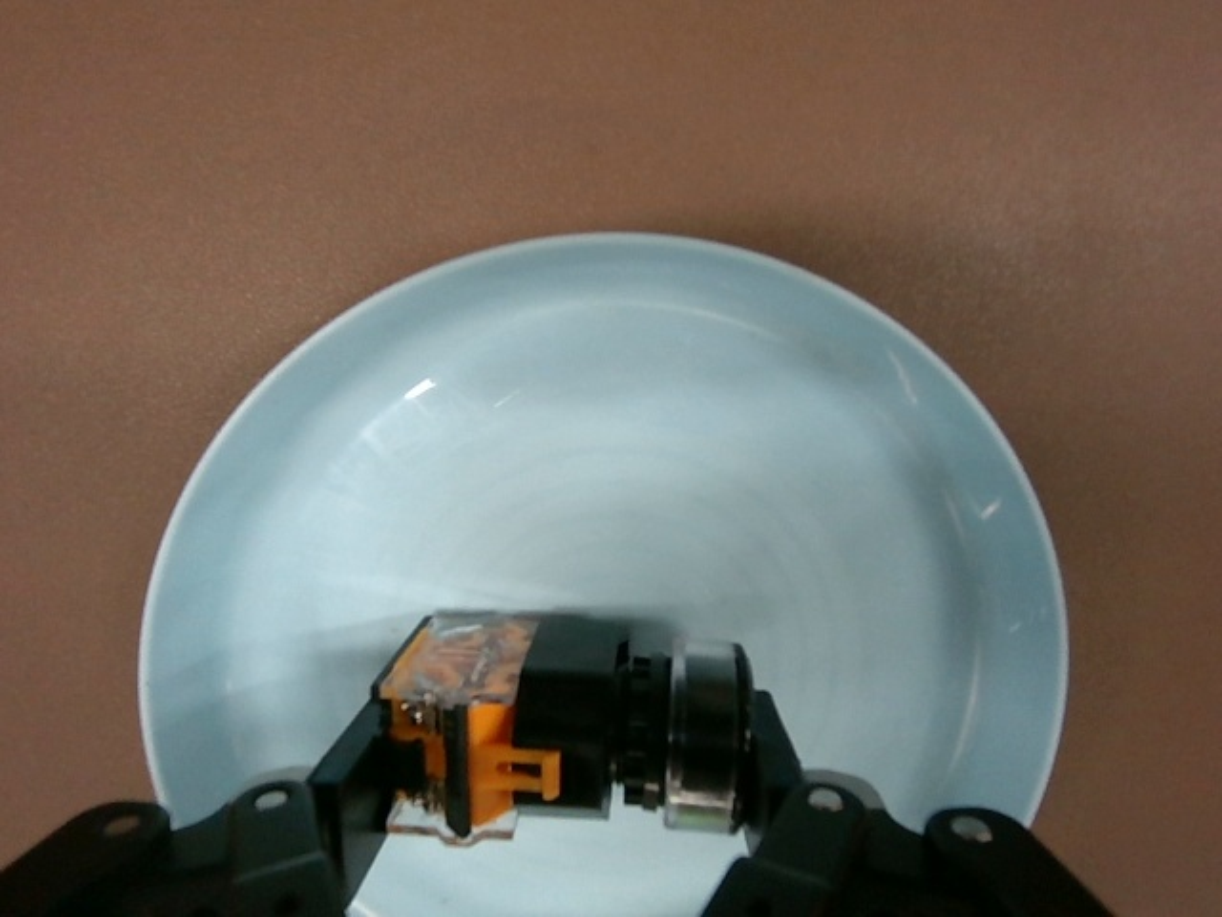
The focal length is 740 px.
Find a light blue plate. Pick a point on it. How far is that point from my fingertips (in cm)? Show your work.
Where the fingertips would meet: at (570, 746), depth ≈ 16.4 cm
Light blue plate: at (676, 430), depth ≈ 15.0 cm
Forward = object depth − fingertip depth = 15.0 − 16.4 = -1.4 cm
Right of the fingertips ≈ 2.2 cm
Down from the fingertips ≈ -6.9 cm
Distance = √(forward² + right² + down²) = √((-1.4)² + 2.2² + (-6.9)²) = 7.4 cm
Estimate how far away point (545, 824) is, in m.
0.17
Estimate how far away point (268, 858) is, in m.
0.09
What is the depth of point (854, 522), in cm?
15.5
